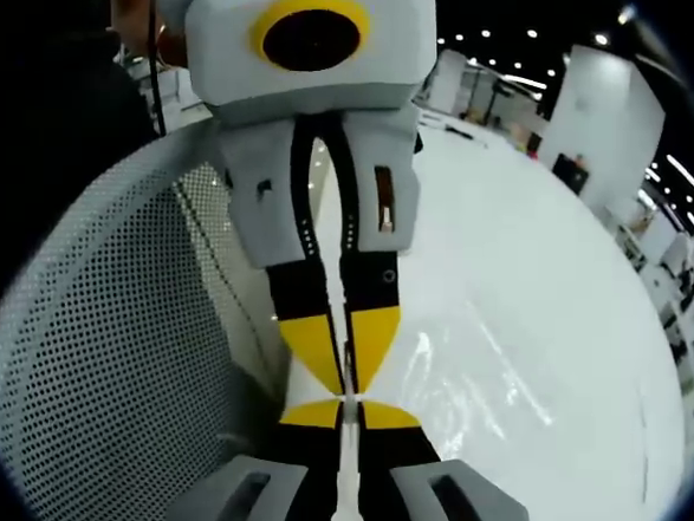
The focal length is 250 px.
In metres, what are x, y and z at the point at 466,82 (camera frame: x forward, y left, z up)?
(3.988, -2.579, 3.992)

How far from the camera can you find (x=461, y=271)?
284 mm

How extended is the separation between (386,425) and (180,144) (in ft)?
0.67

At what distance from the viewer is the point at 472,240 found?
0.34m

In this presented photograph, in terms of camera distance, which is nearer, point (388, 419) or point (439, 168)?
point (388, 419)

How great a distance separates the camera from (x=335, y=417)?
83 mm

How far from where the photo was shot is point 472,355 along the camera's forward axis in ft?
0.67

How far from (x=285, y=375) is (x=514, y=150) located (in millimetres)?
1604

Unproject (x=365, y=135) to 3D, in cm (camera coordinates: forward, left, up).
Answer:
(8.9, -0.7, 4.9)

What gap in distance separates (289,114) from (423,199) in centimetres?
35.3

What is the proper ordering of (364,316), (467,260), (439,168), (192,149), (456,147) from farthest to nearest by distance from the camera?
(456,147) > (439,168) > (467,260) > (192,149) > (364,316)

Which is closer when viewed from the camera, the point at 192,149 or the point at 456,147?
the point at 192,149

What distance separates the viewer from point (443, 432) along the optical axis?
5.91 inches

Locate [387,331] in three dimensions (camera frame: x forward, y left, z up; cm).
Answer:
(10.5, -1.8, -3.1)

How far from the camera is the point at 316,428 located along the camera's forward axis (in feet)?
0.24

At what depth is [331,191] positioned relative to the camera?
36.7 centimetres

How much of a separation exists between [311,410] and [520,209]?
1.965ft

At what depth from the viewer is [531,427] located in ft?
0.49

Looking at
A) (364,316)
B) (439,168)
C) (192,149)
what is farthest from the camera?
(439,168)

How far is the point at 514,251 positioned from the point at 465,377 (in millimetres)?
259

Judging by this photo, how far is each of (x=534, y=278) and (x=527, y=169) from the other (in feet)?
2.86

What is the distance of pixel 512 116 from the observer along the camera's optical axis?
3634mm

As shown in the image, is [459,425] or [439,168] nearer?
[459,425]
